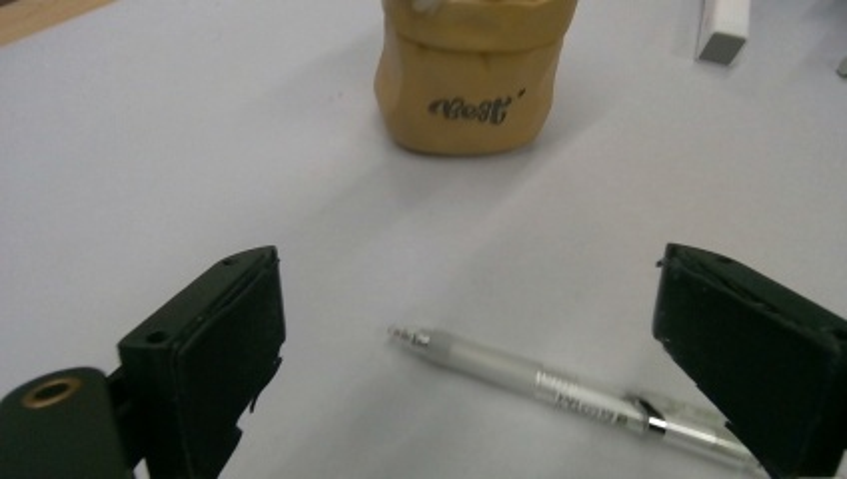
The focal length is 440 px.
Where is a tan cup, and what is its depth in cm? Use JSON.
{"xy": [468, 62], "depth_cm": 16.3}
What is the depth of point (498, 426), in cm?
14.8
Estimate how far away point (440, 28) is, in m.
0.154
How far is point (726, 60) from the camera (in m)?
0.244
